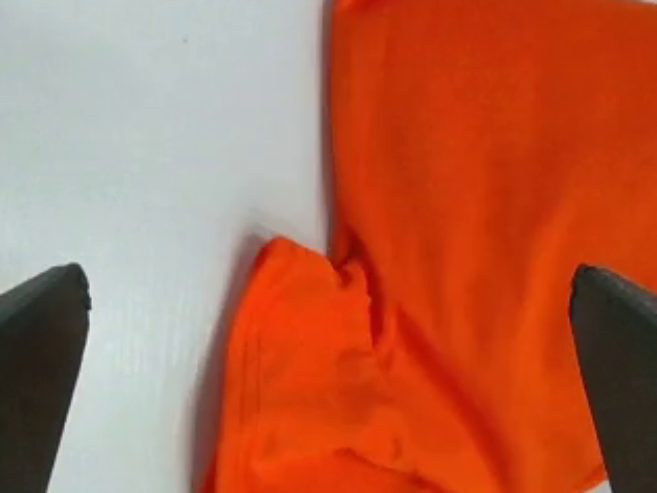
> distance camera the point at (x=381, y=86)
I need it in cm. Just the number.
33.8
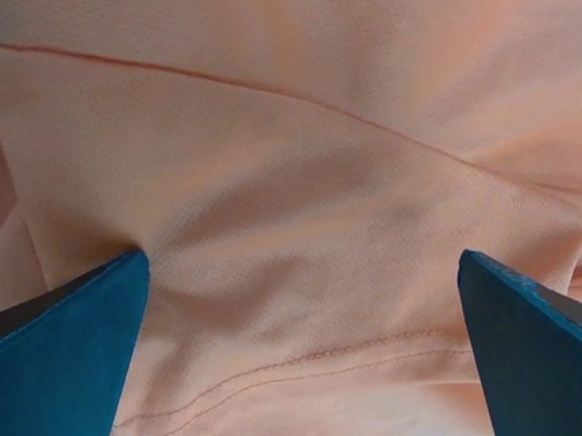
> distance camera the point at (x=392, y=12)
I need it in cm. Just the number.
13.7
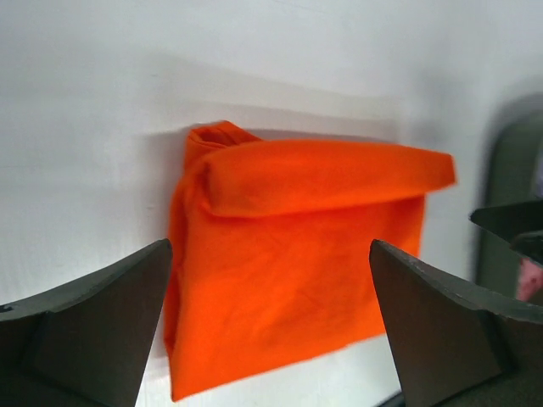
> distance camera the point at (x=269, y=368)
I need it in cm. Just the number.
25.2
